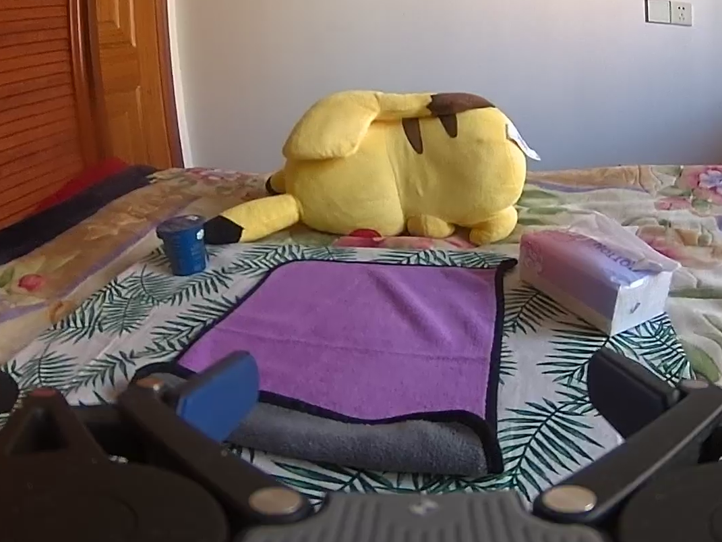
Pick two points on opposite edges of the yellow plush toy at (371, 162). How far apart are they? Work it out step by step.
Actual size ≈ 21.3 cm
Endpoints: (371, 91), (371, 228)
Size in pixels = 228 - 91 = 137 px
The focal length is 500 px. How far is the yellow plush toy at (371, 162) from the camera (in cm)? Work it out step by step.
Distance = focal length · actual size / size in pixels = 500 · 21.3 / 137 = 77.7 cm
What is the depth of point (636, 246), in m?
0.475
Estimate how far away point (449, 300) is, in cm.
52.3
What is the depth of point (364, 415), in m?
0.356
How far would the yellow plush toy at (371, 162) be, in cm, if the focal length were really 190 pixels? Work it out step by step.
Distance = focal length · actual size / size in pixels = 190 · 21.3 / 137 = 29.5 cm
